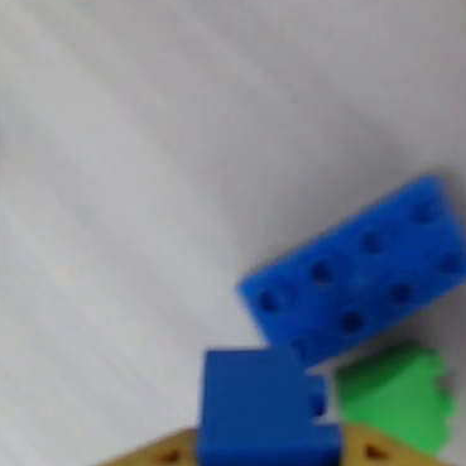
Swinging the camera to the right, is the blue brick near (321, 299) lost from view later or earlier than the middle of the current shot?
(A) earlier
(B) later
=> B
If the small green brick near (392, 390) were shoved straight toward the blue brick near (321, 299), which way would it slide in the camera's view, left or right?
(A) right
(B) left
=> B
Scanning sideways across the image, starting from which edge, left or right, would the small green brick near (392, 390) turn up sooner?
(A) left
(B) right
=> B
